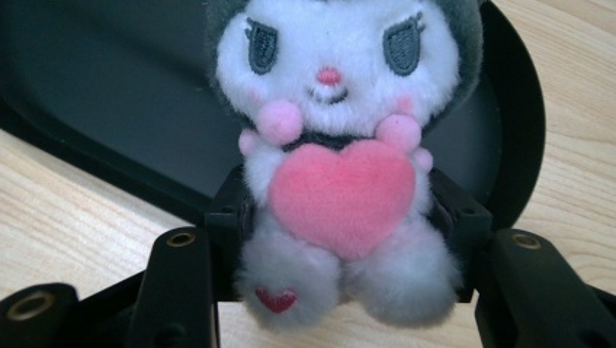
Query: From the camera, how far is the plush toy at (337, 174)?
A) 56 mm
B) 368 mm
C) 104 mm
D) 196 mm
Result: A
Query: Estimate the depth separation of pixel (513, 105) relative to pixel (223, 50).
A) 45 mm
B) 200 mm
C) 21 mm
D) 94 mm
Result: D
Query: Need depth of pixel (542, 203) from the camera.
A) 168 mm
B) 114 mm
C) 78 mm
Result: A
Query: So how far away from us is pixel (16, 177) in this picture?
A) 327 mm
B) 162 mm
C) 230 mm
Result: B
Query: Estimate the camera's range to pixel (76, 251).
A) 159 mm
B) 83 mm
C) 44 mm
Result: A
Query: What's the depth of pixel (567, 253) in this frame?
A) 50 mm
B) 166 mm
C) 91 mm
Result: B
